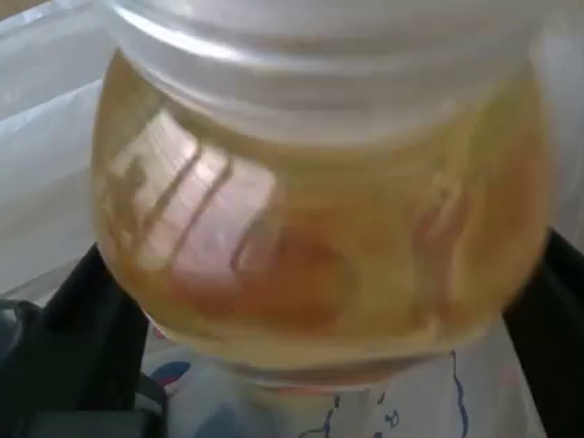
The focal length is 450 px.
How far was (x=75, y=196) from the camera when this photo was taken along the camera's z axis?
0.18 m

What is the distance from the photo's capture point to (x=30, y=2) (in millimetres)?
295

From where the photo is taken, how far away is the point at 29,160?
17.1cm

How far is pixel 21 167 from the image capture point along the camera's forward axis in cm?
17.1

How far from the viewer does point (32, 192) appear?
0.18 metres

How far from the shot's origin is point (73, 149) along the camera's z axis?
0.17 m

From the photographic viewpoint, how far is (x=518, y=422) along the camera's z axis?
160 mm
